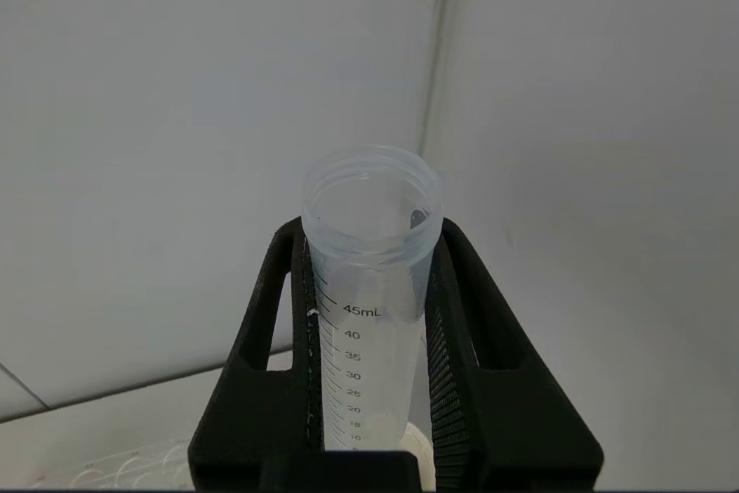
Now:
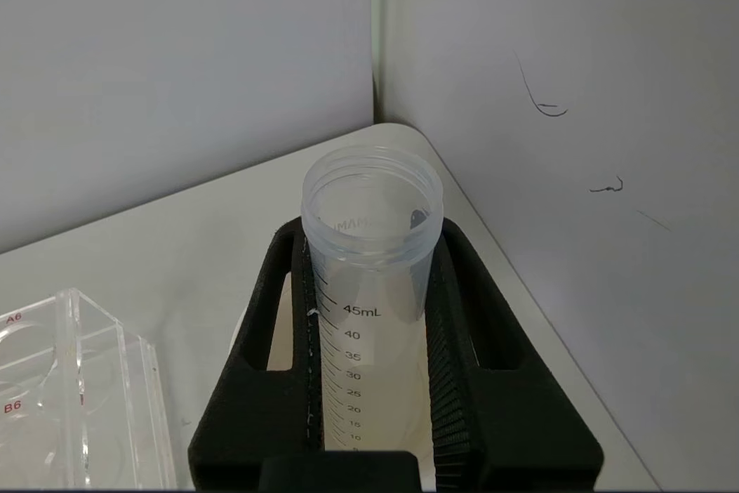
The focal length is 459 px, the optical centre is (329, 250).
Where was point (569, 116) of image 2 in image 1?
hidden
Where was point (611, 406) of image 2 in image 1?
out of view
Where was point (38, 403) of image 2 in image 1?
hidden
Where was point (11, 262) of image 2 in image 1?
[177, 389]
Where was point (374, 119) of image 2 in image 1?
hidden
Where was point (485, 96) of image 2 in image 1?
hidden
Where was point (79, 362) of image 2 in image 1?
hidden
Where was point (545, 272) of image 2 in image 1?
hidden
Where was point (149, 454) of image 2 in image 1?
out of view
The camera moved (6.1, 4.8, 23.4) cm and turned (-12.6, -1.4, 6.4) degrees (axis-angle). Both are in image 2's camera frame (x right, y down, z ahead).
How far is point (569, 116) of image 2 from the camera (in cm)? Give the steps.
In image 1: hidden, so can't triangulate
Depth by eye ≈ 16.2 cm
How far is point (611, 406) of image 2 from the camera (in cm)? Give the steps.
In image 1: out of view, so can't triangulate
Depth by eye ≈ 20.5 cm
